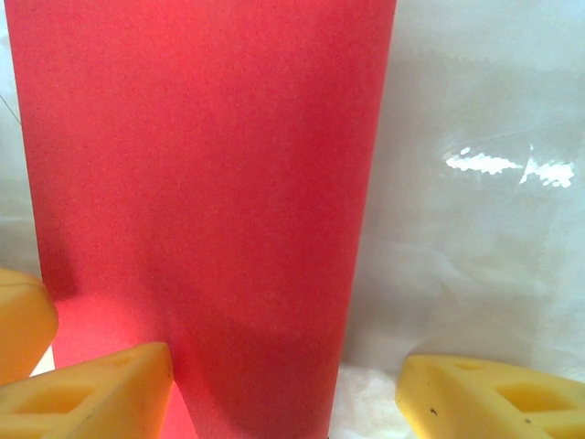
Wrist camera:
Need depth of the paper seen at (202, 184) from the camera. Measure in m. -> About 0.071 m
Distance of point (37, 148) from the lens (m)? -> About 0.078 m
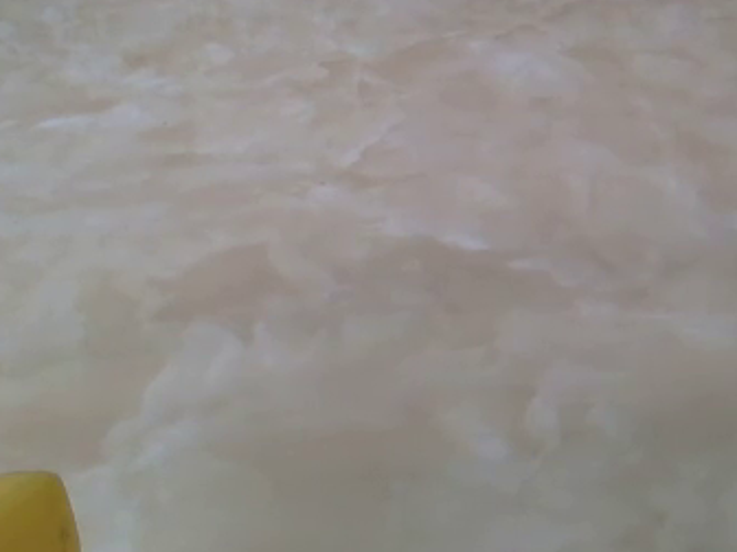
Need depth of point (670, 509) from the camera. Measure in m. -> About 0.238 m
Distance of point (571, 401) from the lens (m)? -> About 0.264 m
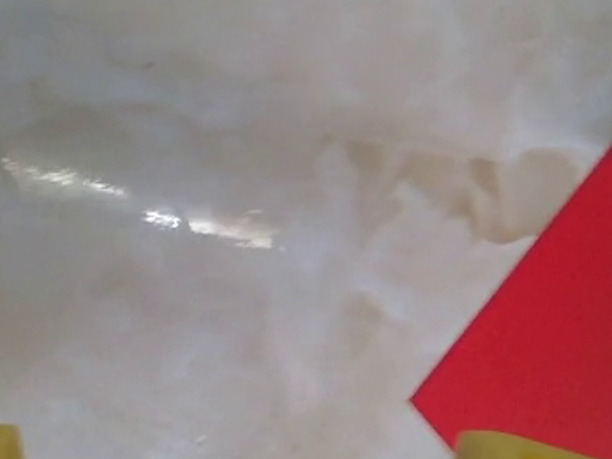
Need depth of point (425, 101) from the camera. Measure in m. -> About 0.166 m
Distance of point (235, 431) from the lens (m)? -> About 0.152 m
